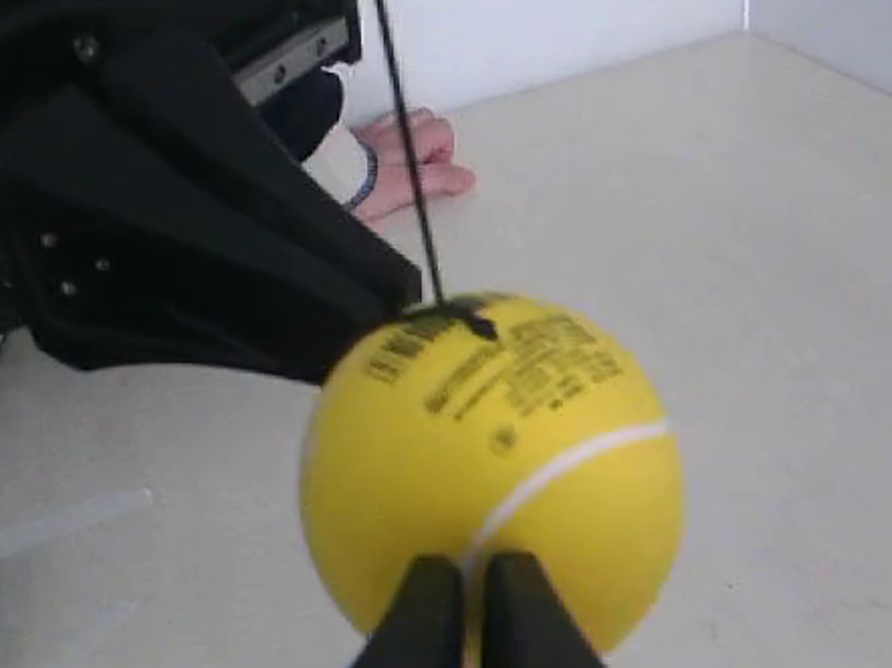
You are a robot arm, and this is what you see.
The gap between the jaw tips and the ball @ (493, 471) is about 0.02m.
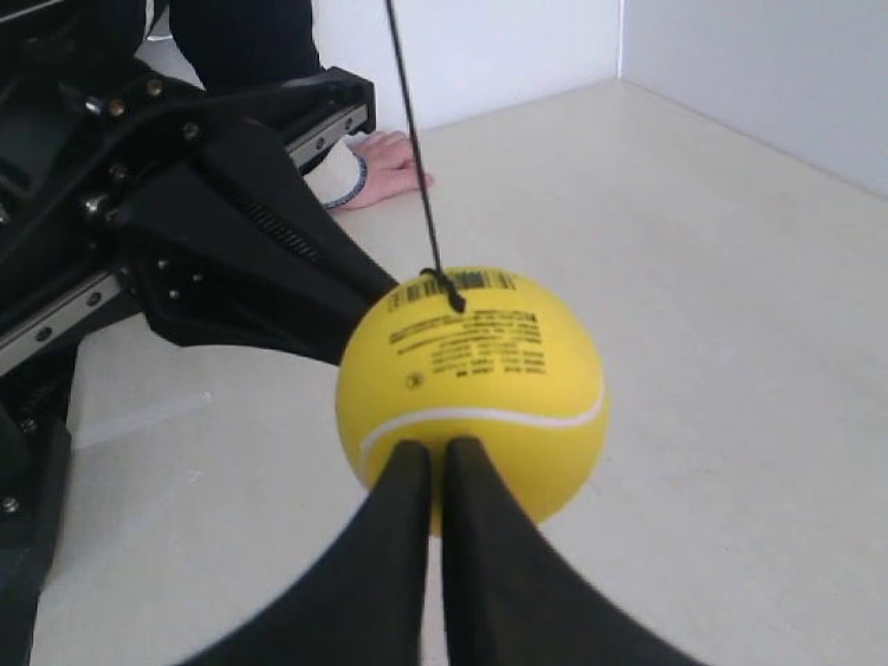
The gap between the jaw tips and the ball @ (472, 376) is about 0.02m.
